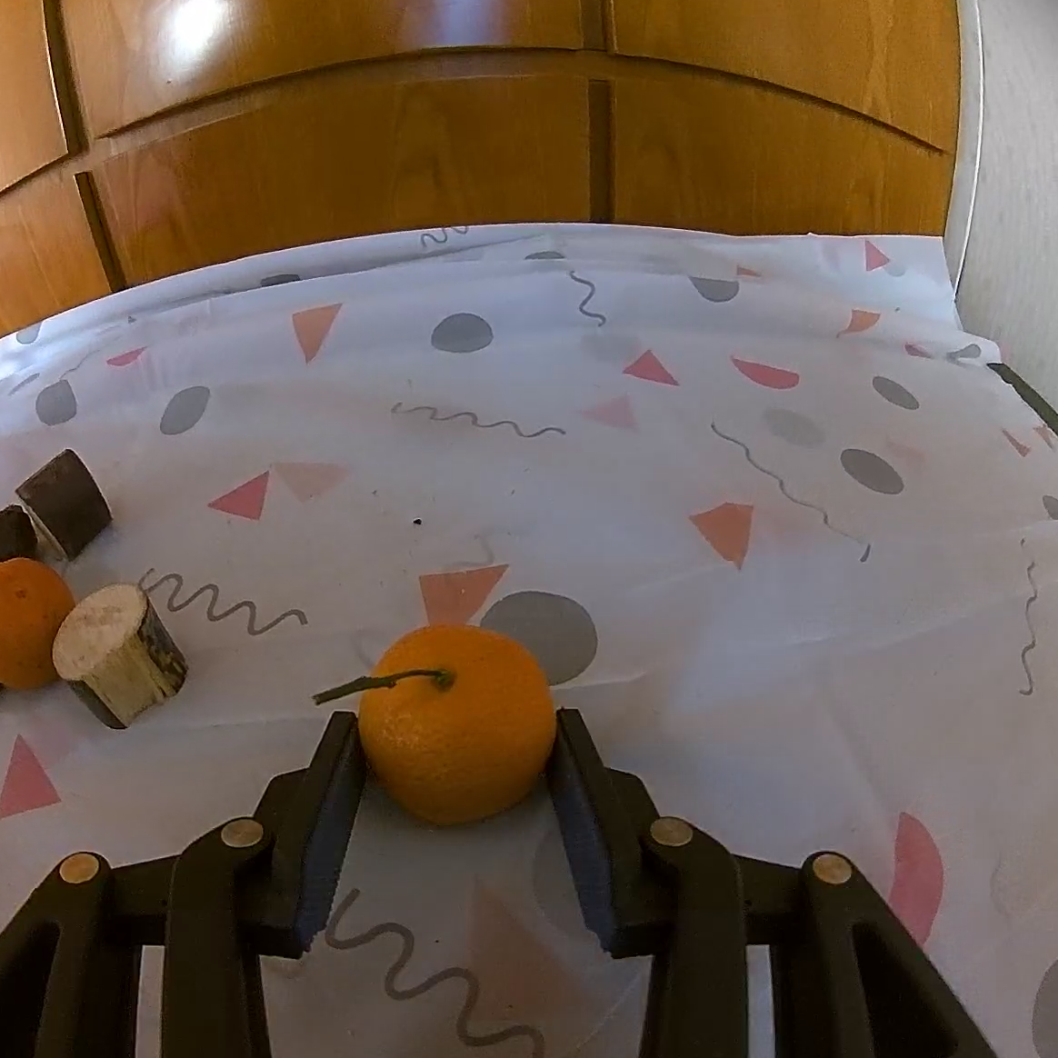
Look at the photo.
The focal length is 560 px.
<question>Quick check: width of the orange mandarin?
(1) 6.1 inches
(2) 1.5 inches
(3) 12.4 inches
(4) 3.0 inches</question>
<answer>2</answer>
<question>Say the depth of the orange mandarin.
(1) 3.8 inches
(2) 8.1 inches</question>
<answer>1</answer>
